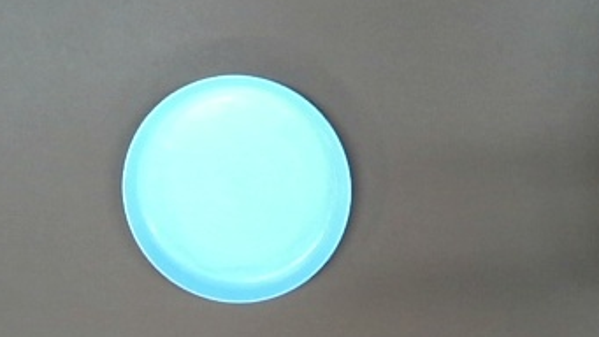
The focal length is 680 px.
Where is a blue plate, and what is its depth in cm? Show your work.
Position in the image: (236, 165)
Edges: (123, 189), (350, 189)
Size in pixels = 350 − 123 = 227 px
True size ≈ 18.5 cm
Depth = focal length × true size ÷ size in pixels = 680 × 18.5 ÷ 227 = 55.4 cm
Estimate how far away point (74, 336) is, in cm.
60.6
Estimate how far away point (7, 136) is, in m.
0.562
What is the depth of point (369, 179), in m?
0.564
